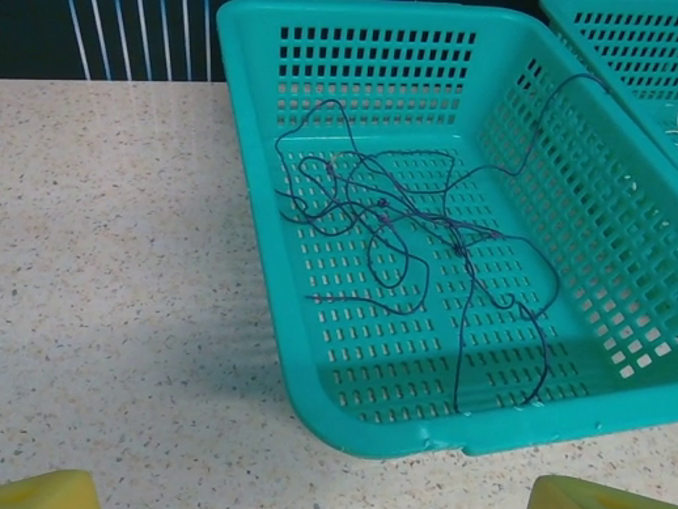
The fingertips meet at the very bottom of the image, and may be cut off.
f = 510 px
The gap between the jaw tips and the teal basket at x=454, y=79 is about 435mm.
